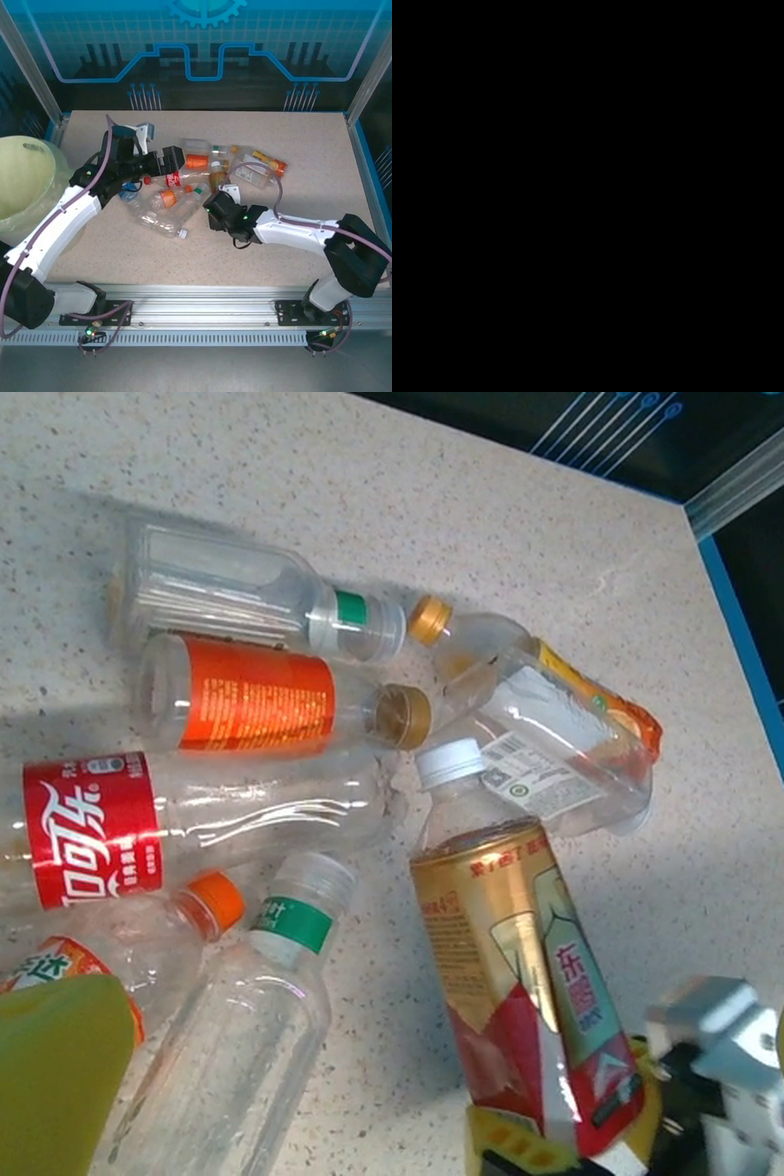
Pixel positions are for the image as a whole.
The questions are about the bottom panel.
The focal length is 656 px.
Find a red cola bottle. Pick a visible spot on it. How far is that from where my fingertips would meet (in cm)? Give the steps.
Where the fingertips would meet: at (452, 1012), depth ≈ 9.3 cm
Red cola bottle: at (93, 842), depth ≈ 25.2 cm
Forward = object depth - fingertip depth = 25.2 - 9.3 = 15.9 cm
Right of the fingertips ≈ -13.7 cm
Down from the fingertips ≈ -0.7 cm
Total distance = sqrt(forward^2 + right^2 + down^2) = sqrt(15.9^2 + (-13.7)^2 + (-0.7)^2) = 21.0 cm
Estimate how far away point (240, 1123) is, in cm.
26.8
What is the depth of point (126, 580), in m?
0.314
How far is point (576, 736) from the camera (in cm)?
40.9
